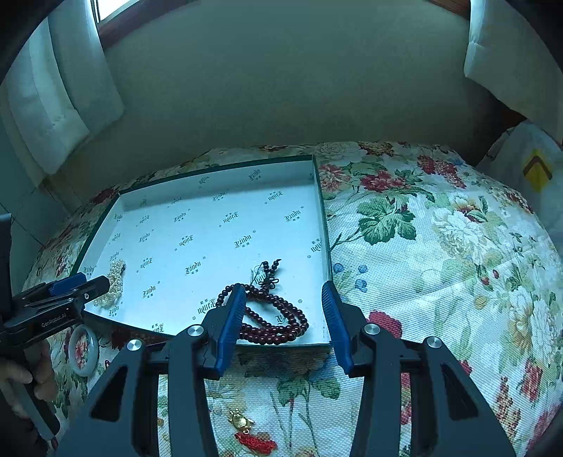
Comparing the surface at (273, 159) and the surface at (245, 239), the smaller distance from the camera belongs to the surface at (245, 239).
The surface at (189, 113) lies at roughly 35.6 cm from the camera.
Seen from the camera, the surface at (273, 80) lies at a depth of 32.6 cm.
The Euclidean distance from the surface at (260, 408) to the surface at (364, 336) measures 11.1 cm.
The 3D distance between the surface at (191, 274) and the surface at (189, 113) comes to 34.0 cm.
